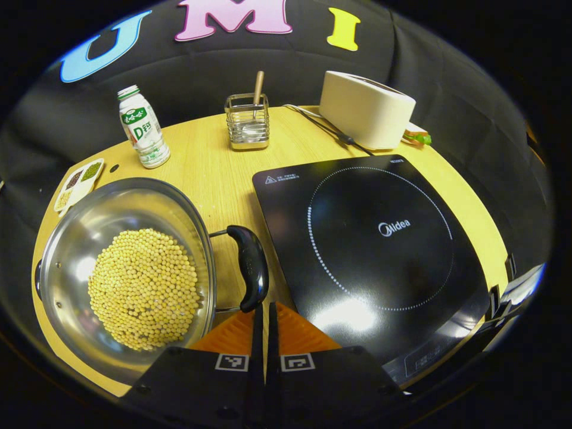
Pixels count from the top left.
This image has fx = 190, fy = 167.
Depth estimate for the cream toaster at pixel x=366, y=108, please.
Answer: 29 cm
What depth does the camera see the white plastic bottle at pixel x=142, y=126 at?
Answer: 23 cm
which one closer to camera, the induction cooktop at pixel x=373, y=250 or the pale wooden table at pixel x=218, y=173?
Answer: The induction cooktop
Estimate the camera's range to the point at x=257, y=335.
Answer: 9 cm
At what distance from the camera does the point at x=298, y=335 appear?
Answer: 9 cm
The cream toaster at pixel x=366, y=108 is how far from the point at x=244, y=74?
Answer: 42 cm
